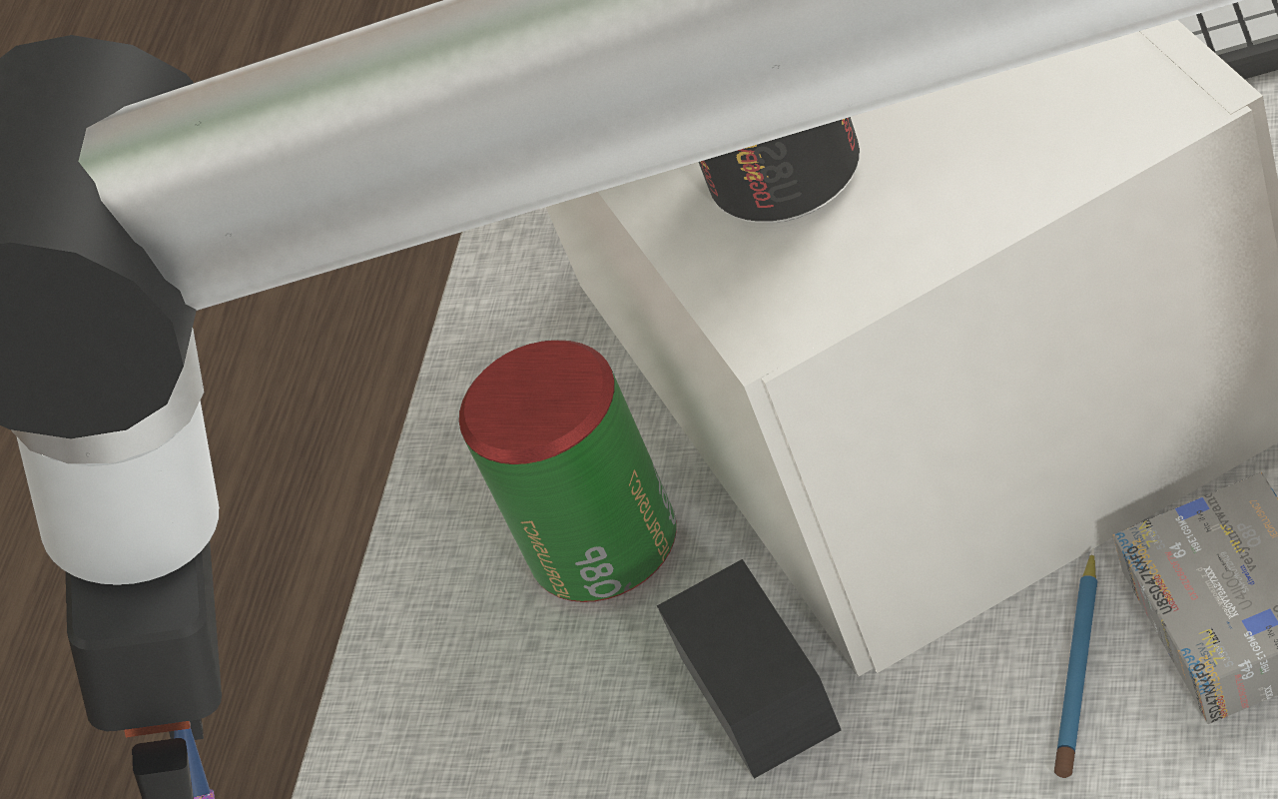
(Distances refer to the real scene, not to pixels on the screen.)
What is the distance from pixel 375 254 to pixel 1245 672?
47.5 centimetres

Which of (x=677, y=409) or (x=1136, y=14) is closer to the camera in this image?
(x=1136, y=14)

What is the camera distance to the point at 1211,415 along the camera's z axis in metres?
1.241

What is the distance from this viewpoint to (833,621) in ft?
4.050

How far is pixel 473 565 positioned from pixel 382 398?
1.381 m

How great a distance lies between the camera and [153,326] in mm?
862

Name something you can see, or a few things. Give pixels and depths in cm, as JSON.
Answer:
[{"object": "pen", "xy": [1076, 671], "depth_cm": 120.9}, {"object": "block", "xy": [749, 668], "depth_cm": 122.1}]

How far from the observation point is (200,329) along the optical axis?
2.882 meters

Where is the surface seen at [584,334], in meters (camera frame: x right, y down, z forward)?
(-0.028, -0.034, 1.451)

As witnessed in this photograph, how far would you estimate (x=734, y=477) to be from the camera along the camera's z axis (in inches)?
50.97

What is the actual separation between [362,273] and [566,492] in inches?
64.12

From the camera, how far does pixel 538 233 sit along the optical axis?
151.5 centimetres

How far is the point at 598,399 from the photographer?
1.258 meters

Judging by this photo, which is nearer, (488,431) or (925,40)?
(925,40)

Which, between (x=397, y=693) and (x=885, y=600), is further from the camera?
(x=397, y=693)

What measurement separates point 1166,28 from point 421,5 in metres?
2.035

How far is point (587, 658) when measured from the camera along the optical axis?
4.280ft

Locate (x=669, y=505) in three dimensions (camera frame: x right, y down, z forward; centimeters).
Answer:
(1.4, 5.0, 133.1)
